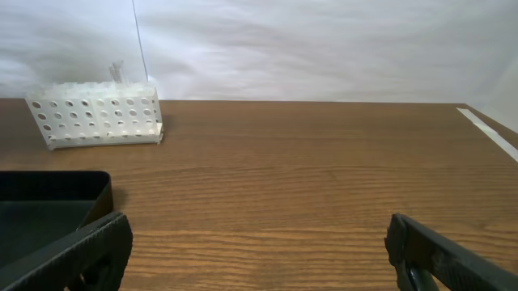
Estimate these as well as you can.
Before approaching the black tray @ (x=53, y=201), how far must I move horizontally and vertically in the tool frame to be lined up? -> Shift 263 millimetres left and 144 millimetres down.
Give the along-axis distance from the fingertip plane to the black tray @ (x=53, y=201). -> The black tray @ (x=53, y=201) is 183 millimetres ahead.
